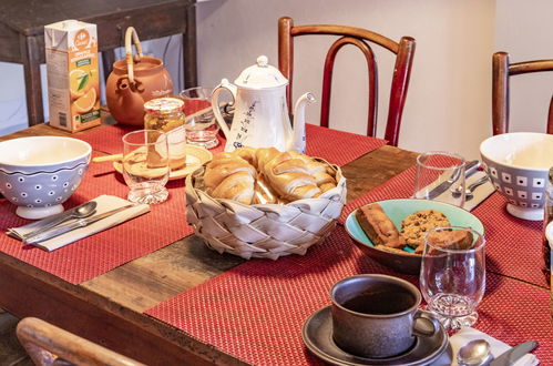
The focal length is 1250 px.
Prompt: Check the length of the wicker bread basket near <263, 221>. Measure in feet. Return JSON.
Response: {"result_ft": 0.7}

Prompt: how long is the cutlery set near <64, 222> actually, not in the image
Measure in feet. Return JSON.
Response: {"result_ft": 0.7}

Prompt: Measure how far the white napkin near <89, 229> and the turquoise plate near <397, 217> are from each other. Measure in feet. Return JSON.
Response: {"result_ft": 1.5}

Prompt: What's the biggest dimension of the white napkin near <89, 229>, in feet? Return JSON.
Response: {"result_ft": 0.7}

